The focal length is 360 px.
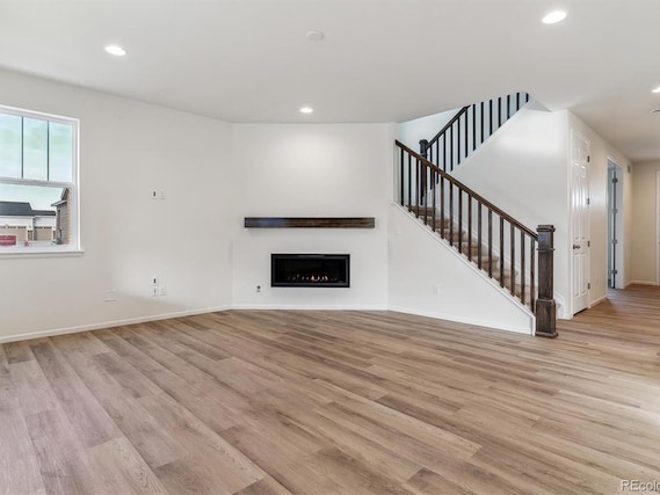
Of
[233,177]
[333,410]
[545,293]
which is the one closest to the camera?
[333,410]

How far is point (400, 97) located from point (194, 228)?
327 centimetres

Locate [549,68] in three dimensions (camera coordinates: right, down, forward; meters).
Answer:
(2.17, -1.77, 3.56)

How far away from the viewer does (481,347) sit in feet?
11.7

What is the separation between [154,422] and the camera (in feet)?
6.89

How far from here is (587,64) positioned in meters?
3.48

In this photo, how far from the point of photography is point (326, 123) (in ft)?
17.8

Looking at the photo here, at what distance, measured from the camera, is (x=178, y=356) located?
327cm

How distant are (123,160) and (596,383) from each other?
5.31 meters

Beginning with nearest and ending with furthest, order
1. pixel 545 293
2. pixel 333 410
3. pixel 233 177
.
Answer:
pixel 333 410
pixel 545 293
pixel 233 177

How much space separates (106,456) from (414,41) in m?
3.58

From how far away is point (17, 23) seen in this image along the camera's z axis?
2788 mm

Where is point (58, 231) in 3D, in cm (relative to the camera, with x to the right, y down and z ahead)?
(-312, -19, 405)

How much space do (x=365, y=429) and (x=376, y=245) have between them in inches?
142

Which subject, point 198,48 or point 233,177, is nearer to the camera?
point 198,48

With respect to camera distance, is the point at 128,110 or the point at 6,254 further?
the point at 128,110

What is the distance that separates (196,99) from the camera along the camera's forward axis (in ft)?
14.5

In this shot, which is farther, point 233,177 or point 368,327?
point 233,177

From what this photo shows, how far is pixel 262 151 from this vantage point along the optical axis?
5.45m

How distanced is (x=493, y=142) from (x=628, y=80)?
68.7 inches

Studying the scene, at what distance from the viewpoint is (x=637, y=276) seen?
26.7ft

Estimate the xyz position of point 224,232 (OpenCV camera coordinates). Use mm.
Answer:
(-1595, -226, 5355)

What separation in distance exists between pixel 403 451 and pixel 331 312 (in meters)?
3.39
